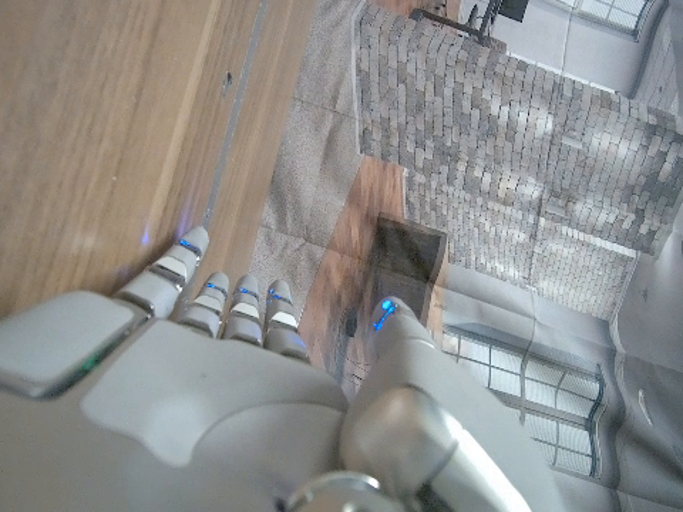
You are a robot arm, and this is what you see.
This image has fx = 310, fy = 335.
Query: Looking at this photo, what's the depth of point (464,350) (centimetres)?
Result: I'd say 55.7 cm.
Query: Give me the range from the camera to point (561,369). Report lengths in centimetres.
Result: About 57.1 cm.
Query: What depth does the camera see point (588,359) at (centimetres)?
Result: I'd estimate 58.2 cm.
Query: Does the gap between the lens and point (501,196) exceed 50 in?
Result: No
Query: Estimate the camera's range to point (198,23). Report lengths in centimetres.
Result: Somewhere near 15.7 cm.
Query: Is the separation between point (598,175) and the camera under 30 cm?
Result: No
